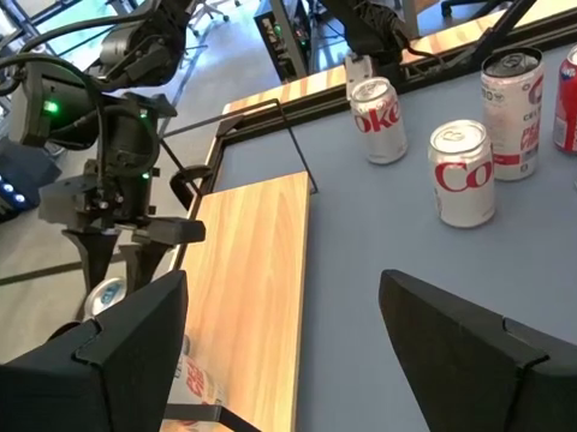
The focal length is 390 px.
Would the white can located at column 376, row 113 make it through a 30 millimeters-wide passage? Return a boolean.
False
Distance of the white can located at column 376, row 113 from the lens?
Roughly 562 millimeters.
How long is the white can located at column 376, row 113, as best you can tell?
Roughly 131 millimeters.
